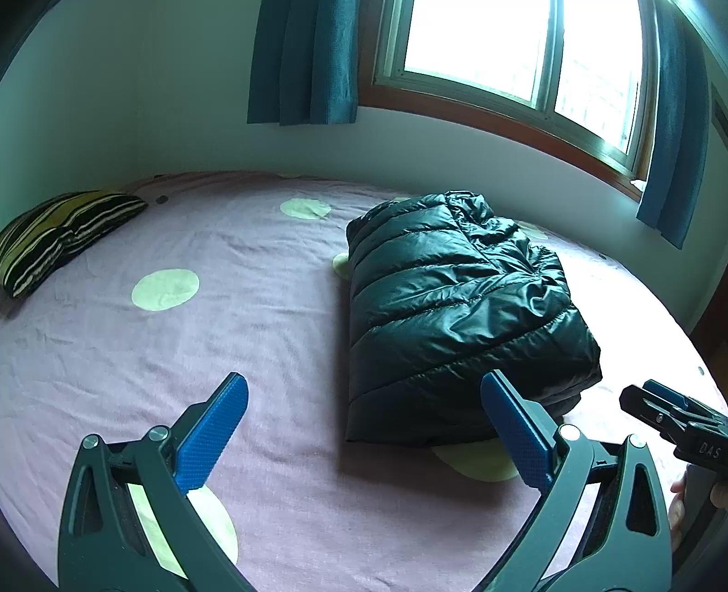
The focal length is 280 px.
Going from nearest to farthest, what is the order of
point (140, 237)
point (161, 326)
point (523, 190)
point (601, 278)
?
point (161, 326), point (140, 237), point (601, 278), point (523, 190)

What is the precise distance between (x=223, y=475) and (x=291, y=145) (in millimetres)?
783

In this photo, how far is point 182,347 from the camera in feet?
0.785

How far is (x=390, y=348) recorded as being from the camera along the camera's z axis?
18.1cm

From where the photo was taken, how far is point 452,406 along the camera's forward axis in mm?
156

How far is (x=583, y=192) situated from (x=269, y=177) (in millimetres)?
962

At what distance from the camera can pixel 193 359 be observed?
0.232 metres

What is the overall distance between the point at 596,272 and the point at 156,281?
36.27 inches

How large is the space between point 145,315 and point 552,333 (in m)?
0.388

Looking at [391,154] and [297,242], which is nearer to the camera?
[297,242]

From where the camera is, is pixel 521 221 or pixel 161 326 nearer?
pixel 161 326

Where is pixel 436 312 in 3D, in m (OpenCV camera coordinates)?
(0.048, 0.011, 0.183)

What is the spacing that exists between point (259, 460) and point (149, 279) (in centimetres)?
30.0

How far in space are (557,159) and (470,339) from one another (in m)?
0.826

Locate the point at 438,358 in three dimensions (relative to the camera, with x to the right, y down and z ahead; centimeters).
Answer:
(4.4, 3.7, 16.2)

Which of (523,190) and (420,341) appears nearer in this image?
(420,341)

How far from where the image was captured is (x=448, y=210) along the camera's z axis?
268mm

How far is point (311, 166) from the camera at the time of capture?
730mm

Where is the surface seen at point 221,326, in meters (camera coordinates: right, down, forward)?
(-0.153, 0.033, 0.275)

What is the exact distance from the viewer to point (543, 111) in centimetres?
61.1

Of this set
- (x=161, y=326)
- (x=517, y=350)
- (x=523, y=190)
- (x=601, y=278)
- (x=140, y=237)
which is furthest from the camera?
(x=523, y=190)

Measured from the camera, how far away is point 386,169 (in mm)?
719

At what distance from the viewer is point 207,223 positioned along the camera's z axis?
1.461 feet
